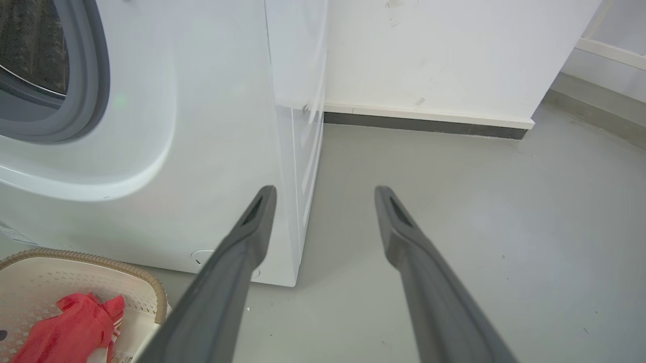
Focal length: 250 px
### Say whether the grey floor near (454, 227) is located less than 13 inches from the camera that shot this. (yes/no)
No

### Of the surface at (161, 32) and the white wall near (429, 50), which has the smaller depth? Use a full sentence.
Measured from the camera, the closer of the surface at (161, 32) and the white wall near (429, 50) is the surface at (161, 32).

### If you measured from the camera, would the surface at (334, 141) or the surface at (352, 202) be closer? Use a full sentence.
Looking at the surface at (334, 141) and the surface at (352, 202), what sits nearer the lens is the surface at (352, 202).

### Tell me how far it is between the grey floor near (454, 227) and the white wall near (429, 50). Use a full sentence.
The grey floor near (454, 227) and the white wall near (429, 50) sit about 19.2 inches from each other.

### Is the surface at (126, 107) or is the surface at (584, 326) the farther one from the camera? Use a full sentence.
Of the surface at (126, 107) and the surface at (584, 326), the camera is farther from the surface at (584, 326).

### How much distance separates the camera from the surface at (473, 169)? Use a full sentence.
Seen from the camera, the surface at (473, 169) lies at a depth of 28.7 inches.

